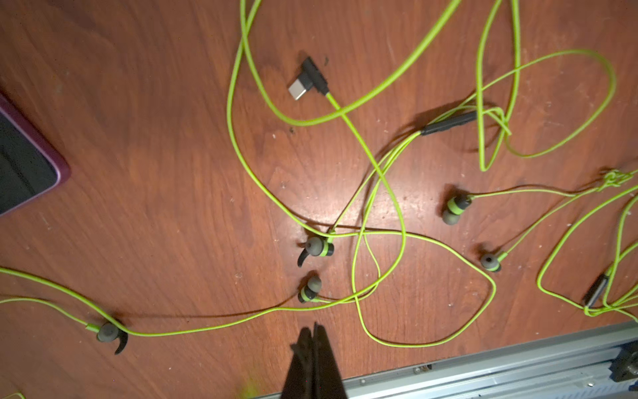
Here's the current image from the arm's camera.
**Question:** how far away is the surface at [246, 263] from the wired earphones @ [319, 246]
**Answer:** 6.4 cm

**Question:** what depth is the surface at [235, 154] at
**Answer:** 14.7 cm

**Question:** If you measured straight from the small rigid angled plug @ [308, 80] to the surface at [501, 42] with a ruler, what would you get?
**Answer:** 11.8 cm

**Question:** What's the depth to the small rigid angled plug @ [308, 80]?
**Answer:** 12.8 cm

**Question:** Which is closer to the camera if you compare the surface at [172, 111] and the wired earphones @ [319, 246]?
**Answer:** the surface at [172, 111]

